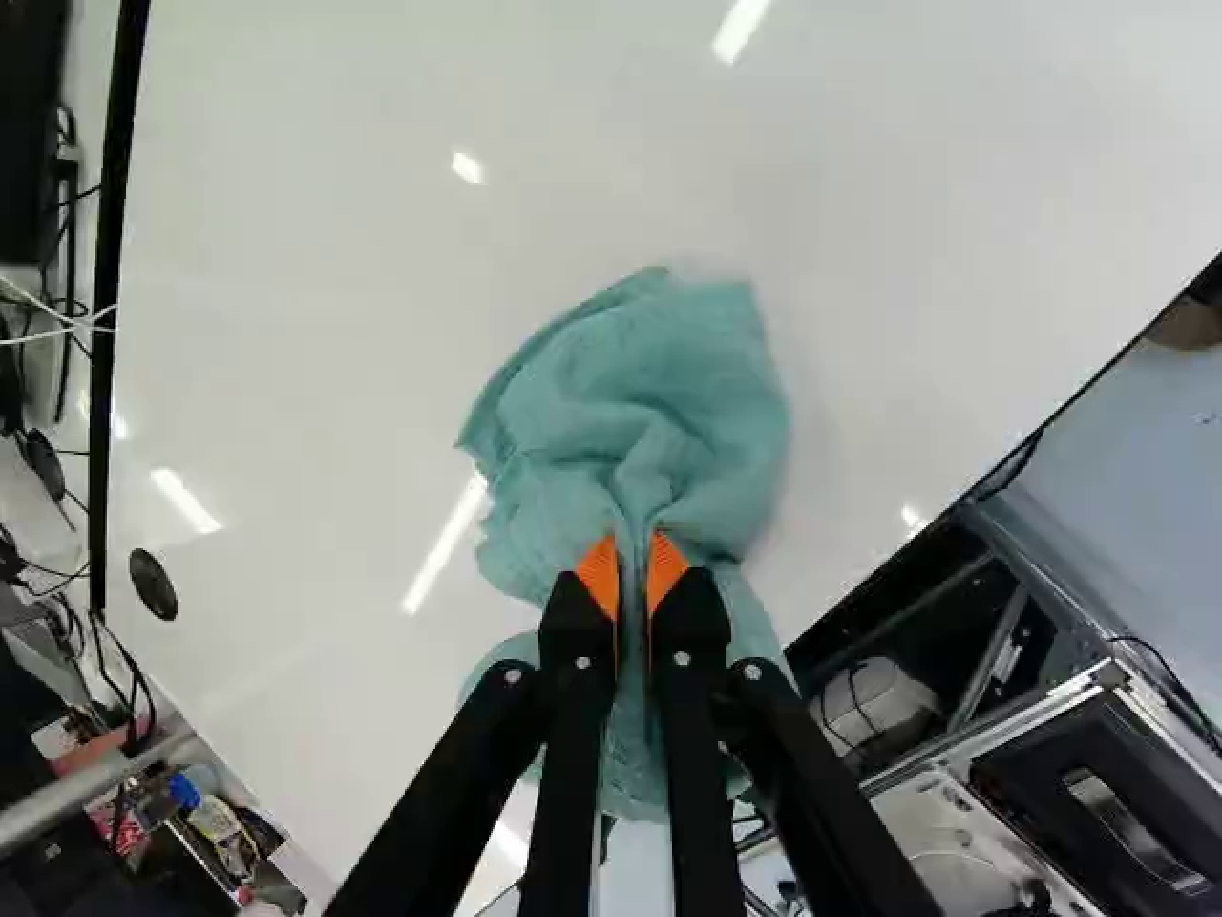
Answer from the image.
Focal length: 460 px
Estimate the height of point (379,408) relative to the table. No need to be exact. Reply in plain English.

It's 0.00m up.

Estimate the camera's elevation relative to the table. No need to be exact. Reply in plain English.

The camera is at 0.22m.

